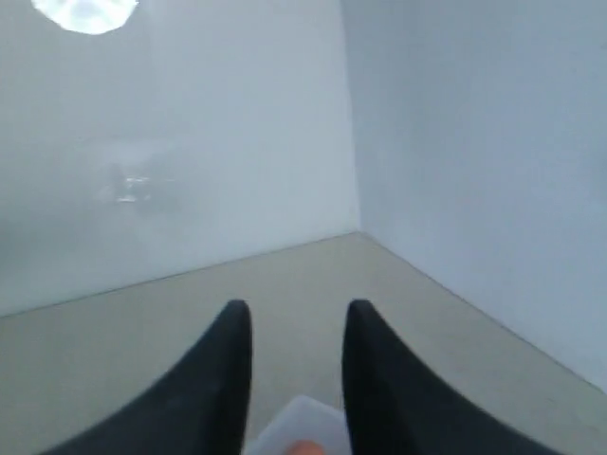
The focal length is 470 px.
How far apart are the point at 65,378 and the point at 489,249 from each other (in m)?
0.57

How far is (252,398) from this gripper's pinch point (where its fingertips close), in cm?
45.1

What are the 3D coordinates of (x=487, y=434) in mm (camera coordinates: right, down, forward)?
(25, 31, 65)

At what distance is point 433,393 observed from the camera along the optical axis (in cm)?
7.6

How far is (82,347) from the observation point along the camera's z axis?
65.8cm

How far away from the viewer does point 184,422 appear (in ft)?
0.22

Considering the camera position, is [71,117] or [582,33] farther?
[71,117]

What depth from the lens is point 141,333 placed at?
26.71 inches

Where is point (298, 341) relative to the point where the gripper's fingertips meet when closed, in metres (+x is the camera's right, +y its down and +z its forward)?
(-0.004, 0.146, 0.503)

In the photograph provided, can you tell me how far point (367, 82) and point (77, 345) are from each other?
23.94 inches

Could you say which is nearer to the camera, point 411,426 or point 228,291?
point 411,426

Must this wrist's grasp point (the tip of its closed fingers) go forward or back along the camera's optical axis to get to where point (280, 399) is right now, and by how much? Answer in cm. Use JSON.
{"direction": "forward", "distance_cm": 40.3}

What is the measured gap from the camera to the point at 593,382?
1.654 feet

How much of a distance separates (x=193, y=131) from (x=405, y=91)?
0.35m

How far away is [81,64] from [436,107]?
1.710 feet

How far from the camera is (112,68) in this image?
0.72m

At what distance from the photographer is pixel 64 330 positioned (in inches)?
27.81

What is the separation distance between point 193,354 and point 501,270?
0.58 meters

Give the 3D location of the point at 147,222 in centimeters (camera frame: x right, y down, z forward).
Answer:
(-26.4, 2.4, 80.2)

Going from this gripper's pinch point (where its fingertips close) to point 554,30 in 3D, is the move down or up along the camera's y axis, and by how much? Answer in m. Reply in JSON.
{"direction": "up", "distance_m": 0.203}

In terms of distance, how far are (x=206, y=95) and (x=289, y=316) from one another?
15.08 inches

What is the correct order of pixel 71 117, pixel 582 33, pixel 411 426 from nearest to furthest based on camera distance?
pixel 411 426 < pixel 582 33 < pixel 71 117

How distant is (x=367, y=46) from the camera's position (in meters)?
0.78

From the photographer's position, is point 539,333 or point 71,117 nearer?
point 539,333

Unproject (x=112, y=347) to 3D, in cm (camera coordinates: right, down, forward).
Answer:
(-26.2, 19.2, 65.1)

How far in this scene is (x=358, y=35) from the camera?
2.615 ft

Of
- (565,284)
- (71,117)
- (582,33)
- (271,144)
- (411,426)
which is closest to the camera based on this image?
(411,426)
